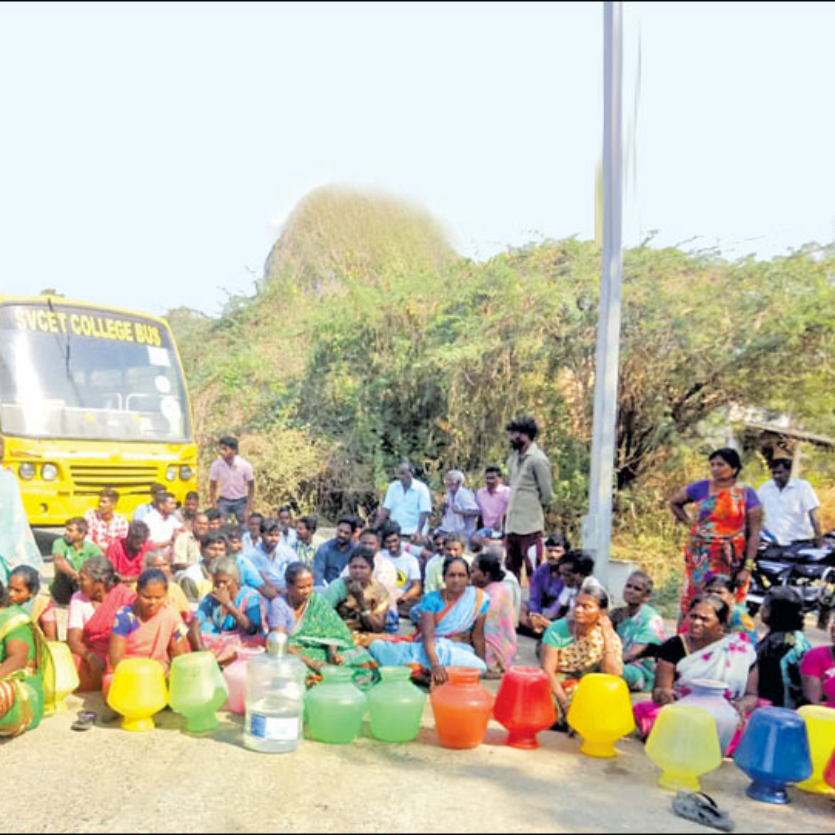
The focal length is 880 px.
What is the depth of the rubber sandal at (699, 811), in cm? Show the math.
Edges: (671, 803), (734, 824)
Real span ≈ 23.2 cm
Span in the image = √((734 - 671)² + (824 - 803)²) = 66 px
Depth = focal length × real span / span in the image = 880 × 23.2 / 66 = 309.3 cm
